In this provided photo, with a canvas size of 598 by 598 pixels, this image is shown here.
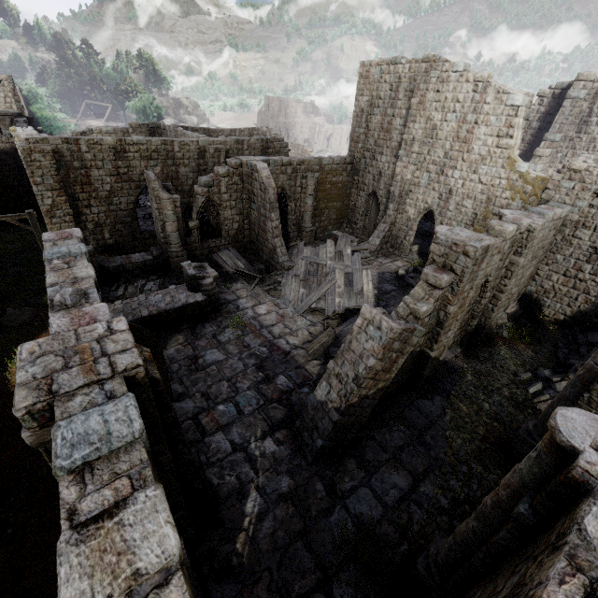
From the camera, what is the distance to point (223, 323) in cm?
1433

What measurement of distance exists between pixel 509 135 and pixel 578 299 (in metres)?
9.10

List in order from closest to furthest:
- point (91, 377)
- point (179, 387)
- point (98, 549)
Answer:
point (98, 549) < point (91, 377) < point (179, 387)

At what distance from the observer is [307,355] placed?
42.4 feet

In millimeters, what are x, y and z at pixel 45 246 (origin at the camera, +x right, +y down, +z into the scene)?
(-5740, -1195, 6766)

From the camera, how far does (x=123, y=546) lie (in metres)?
2.29

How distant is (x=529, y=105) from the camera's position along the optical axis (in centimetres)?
1562

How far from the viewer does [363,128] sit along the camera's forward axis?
2216cm

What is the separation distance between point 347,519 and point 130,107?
297ft

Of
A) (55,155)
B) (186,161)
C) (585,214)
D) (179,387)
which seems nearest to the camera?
(179,387)

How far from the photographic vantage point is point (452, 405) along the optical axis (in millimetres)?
11250

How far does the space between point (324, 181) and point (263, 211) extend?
7006mm

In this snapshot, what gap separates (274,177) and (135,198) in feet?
29.2

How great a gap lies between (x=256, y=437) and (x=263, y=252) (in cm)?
1248

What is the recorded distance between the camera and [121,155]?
17.6 meters

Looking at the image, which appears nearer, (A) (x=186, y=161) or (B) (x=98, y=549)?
(B) (x=98, y=549)

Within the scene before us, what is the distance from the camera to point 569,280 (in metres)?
15.1

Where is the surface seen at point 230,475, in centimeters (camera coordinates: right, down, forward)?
(-196, 503, 853)

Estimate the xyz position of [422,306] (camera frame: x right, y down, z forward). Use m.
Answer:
(3.79, 0.24, 9.16)

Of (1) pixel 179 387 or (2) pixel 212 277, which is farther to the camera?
(2) pixel 212 277

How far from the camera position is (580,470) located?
10.3ft

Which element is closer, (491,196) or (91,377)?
(91,377)

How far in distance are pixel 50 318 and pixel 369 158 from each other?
23.2 meters
